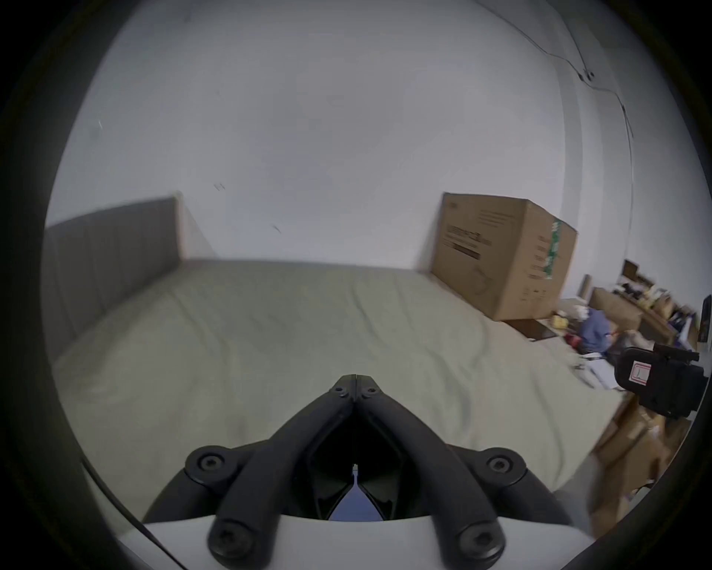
Operator: Need depth of the point at (286,433) from the camera. In centimeters, please.
Robot: 5.9 cm
Operator: How much distance lies between the point at (459,141) and the point at (178,272), point to point in centimeters?
Robot: 167.5 cm
Operator: Estimate the real-world distance between the point at (201,374) and the point at (216,364). In centimeters, please.
Robot: 4.1 cm
Operator: please estimate depth for the point at (201,374)
In centimeters, please.
Robot: 32.8 cm
Operator: Please tell me the depth of the point at (459,141) as seen from the camera. In centimeters, please.
Robot: 97.1 cm
Operator: Find the distance between the point at (267,382) and the point at (211,417). In centimeters, please.
Robot: 13.3 cm
